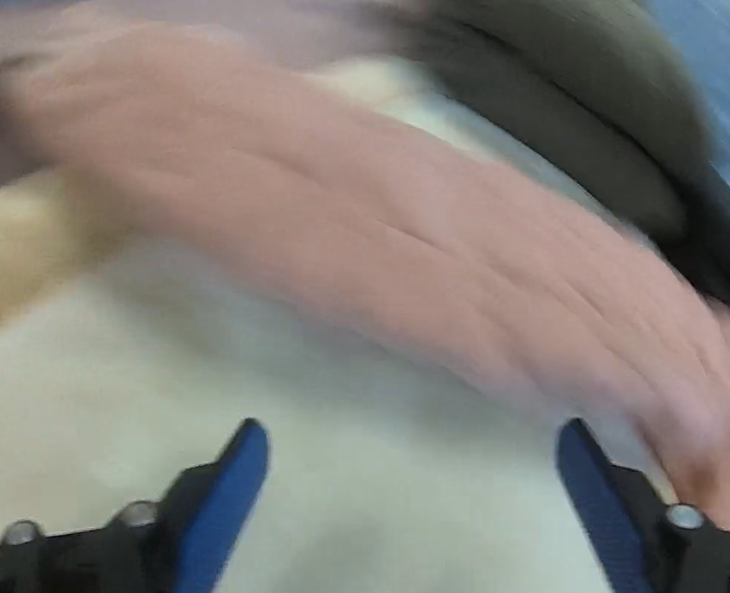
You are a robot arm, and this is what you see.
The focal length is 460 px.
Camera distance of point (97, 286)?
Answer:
about 0.130 m
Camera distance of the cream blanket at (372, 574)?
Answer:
about 0.117 m
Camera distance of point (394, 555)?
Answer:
about 0.123 m
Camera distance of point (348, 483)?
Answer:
about 0.130 m
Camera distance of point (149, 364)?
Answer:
about 0.127 m
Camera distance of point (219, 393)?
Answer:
about 0.130 m
